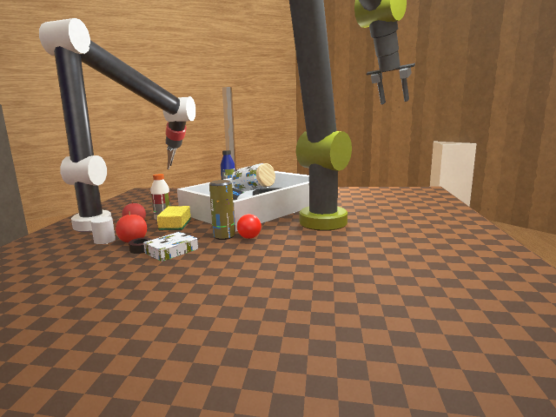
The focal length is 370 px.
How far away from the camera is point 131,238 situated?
2.717ft

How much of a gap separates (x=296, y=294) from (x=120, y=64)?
2.603 ft

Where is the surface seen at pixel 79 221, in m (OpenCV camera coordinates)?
(-0.518, 0.033, 0.931)

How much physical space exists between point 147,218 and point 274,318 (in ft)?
2.123

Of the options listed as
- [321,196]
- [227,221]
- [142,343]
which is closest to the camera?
[142,343]

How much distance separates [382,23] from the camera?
100.7 centimetres

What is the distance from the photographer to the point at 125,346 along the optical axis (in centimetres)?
47.4

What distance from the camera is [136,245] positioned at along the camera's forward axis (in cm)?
78.4

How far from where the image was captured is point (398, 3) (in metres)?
0.985

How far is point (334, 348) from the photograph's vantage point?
0.474 metres

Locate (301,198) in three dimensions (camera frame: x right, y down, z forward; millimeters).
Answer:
(67, -28, 1090)

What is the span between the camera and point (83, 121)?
902mm

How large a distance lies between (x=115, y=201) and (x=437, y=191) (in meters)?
1.088

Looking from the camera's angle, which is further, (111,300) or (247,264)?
(247,264)

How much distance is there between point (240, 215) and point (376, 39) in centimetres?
60.6

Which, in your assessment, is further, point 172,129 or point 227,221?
point 172,129

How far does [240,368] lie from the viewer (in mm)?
435
